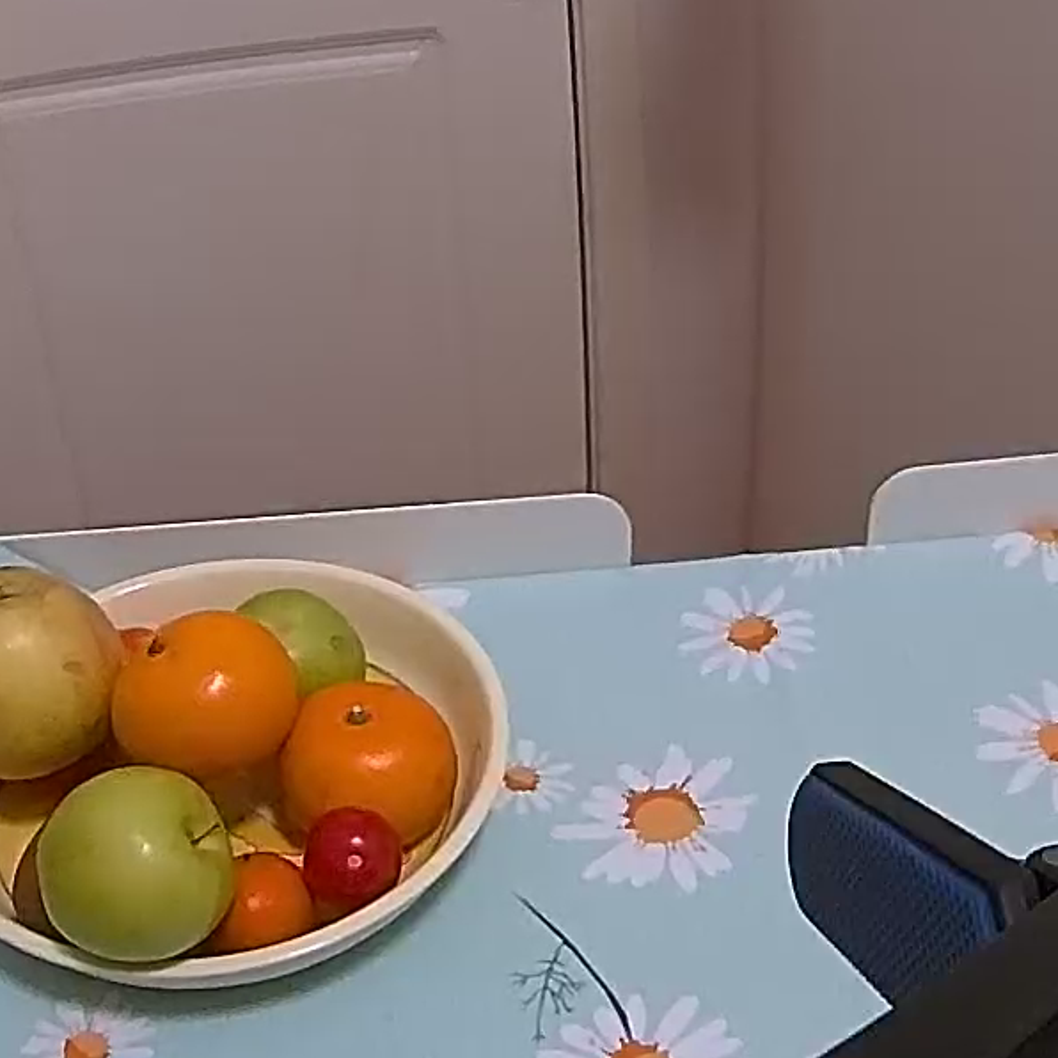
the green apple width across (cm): 5.3
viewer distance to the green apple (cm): 33.7
